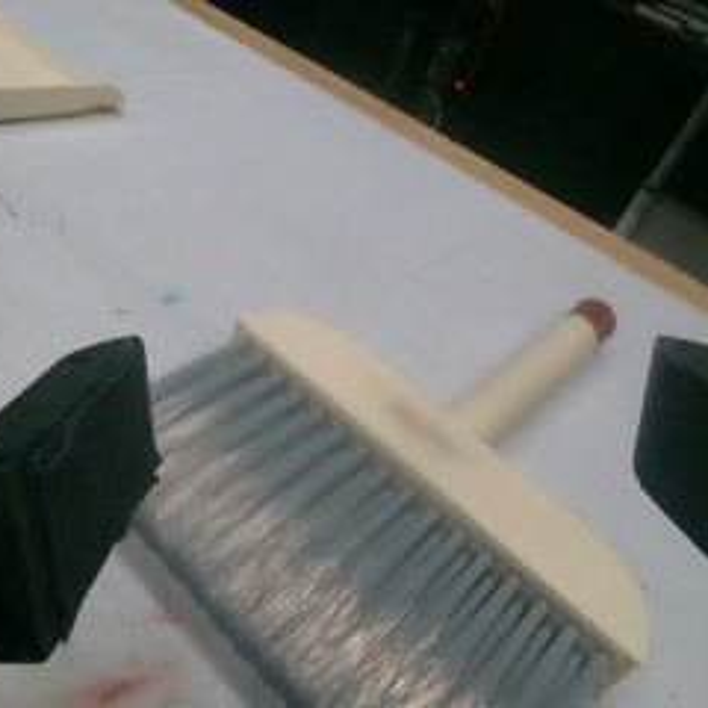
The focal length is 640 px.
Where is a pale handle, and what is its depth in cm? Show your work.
Pixel: (550, 358)
Edge pixels: (520, 349), (556, 389)
Apparent span = √((556 − 520)² + (389 − 349)²) = 54 px
Actual span ≈ 2.2 cm
Depth = focal length × actual span / apparent span = 640 × 2.2 / 54 = 26.1 cm
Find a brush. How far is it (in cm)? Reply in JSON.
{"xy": [402, 582], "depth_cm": 17.1}
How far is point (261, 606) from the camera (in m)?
0.158
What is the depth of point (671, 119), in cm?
146.7
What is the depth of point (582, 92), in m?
1.632
